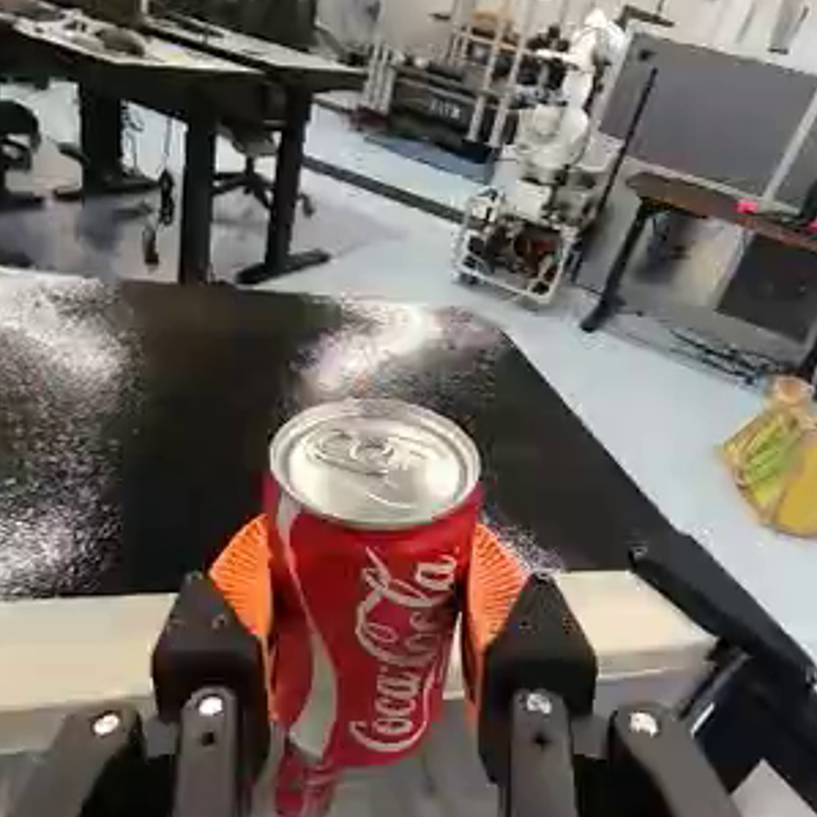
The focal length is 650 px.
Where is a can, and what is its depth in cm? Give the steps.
Position in the image: (340, 605)
Opposite edges: (274, 587), (460, 587)
Apparent size = 460 - 274 = 186 px
Actual size ≈ 4.3 cm
Depth = focal length × actual size / apparent size = 650 × 4.3 / 186 = 15.0 cm
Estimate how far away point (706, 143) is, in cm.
294.1
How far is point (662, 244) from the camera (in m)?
3.172
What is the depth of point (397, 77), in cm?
569.0
